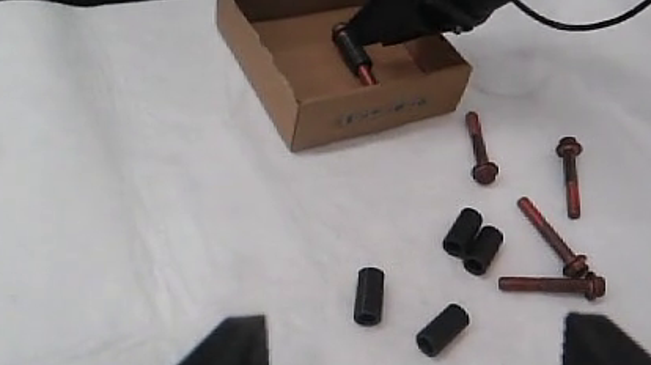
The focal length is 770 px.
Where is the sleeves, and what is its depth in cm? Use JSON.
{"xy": [370, 298], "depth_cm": 49.7}
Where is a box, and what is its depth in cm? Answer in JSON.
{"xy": [360, 110], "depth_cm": 58.4}
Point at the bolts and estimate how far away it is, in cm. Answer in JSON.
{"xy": [574, 175], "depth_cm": 62.3}
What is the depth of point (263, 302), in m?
0.49
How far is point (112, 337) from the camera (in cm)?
45.7
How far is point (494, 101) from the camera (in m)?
0.67
